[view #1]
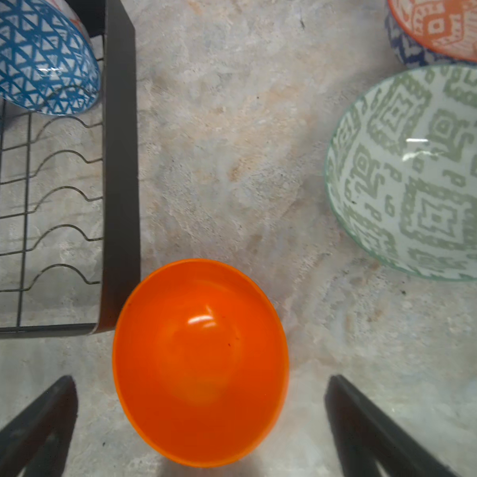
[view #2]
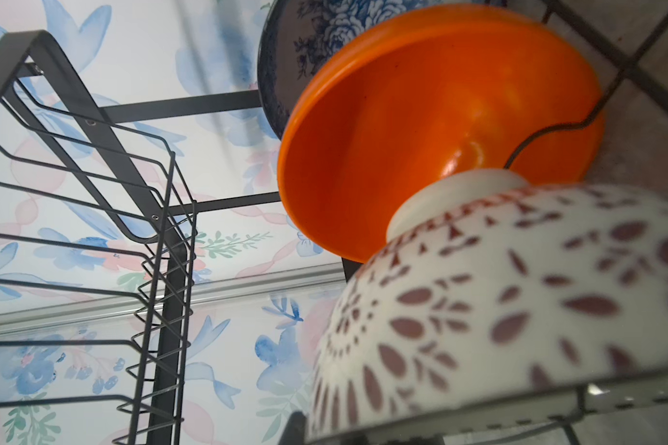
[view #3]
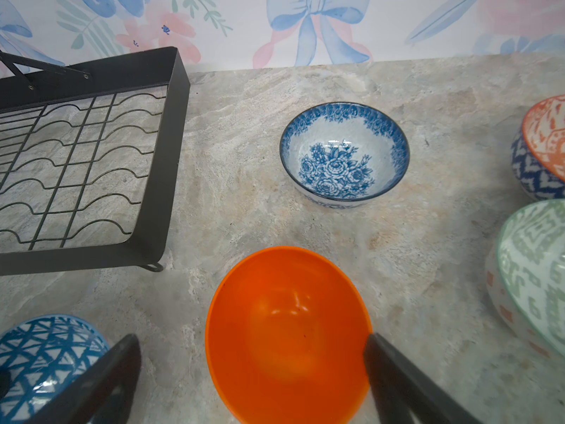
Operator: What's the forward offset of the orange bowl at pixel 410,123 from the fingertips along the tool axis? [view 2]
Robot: Looks like 7.7 centimeters.
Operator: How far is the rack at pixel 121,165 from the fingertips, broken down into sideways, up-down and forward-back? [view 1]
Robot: Estimate: 6.1 centimeters to the left, 4.1 centimeters up and 15.3 centimeters forward.
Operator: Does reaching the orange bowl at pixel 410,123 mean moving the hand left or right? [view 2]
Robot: From what I can see, right.
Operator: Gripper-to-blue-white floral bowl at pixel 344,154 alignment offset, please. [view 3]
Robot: Shift it 11.0 centimeters to the right and 2.0 centimeters up.
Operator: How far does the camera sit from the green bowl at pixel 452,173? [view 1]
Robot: The depth is 18.1 centimeters.
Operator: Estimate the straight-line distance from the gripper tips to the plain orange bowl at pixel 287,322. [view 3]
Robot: approx 12.1 centimeters
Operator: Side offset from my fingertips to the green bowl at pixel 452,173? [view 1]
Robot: 17.3 centimeters to the right, roughly.
